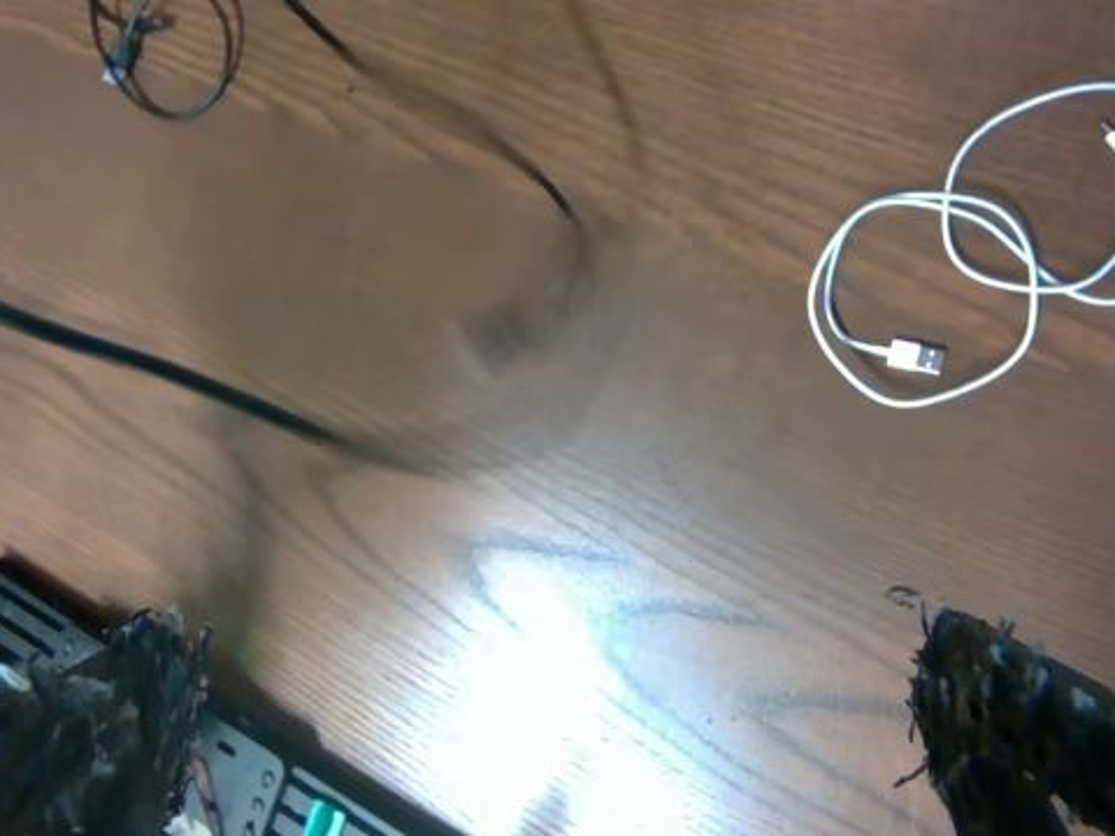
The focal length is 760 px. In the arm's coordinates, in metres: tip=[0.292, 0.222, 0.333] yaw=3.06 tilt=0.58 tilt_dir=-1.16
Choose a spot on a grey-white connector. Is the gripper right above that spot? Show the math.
Grey-white connector: pixel (911, 356)
Where the gripper would land: (724, 523)
Gap right in the picture ≈ 0.096 m
Gap up in the picture ≈ 0.088 m
Picture right, in the arm's axes = (cos(yaw), sin(yaw)) = (cos(3.06), sin(3.06)) = (-0.997, 0.082)
Picture up, in the arm's axes = (-sin(yaw), cos(yaw)) = (-0.082, -0.997)
Move = gap right · picture right + gap up · picture up = 0.096 · (-0.997, 0.082) + 0.088 · (-0.082, -0.997) = (-0.103, -0.080) m
New position = tip + move = (0.292, 0.222) + (-0.103, -0.080) = (0.189, 0.142) m
Length of the move = √((-0.103)² + (-0.080)²) = 0.130 m
Lined up (within 0.02 m)? 0.130 ≥ 0.02, so no
